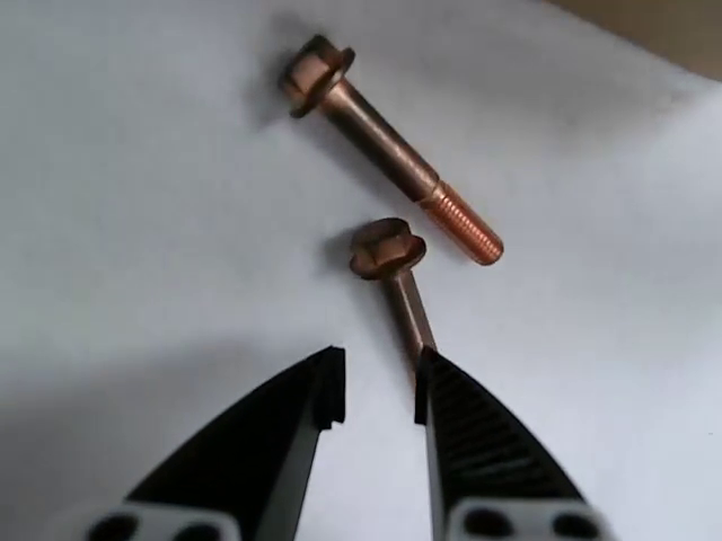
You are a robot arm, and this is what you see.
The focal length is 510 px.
Is the spot at pixel x=41, y=38 further back in the scene than the spot at pixel x=178, y=516?
=> Yes
Find the depth of the spot at pixel x=507, y=390. No need to be exact.
=> 17 centimetres
Quick one: depth of the table at x=137, y=225? No need to be exact.
=> 13 centimetres
What depth does the camera see the spot at pixel x=379, y=399 at? No need to be exact.
=> 16 centimetres
Tell me the distance from the camera to the spot at pixel x=667, y=354. No need to be exact.
=> 18 centimetres
8 centimetres: is the spot at pixel x=424, y=251 farther than that from the camera?
=> Yes
Give me the range from the camera to the spot at pixel x=230, y=38. No need to be exact.
=> 12 centimetres
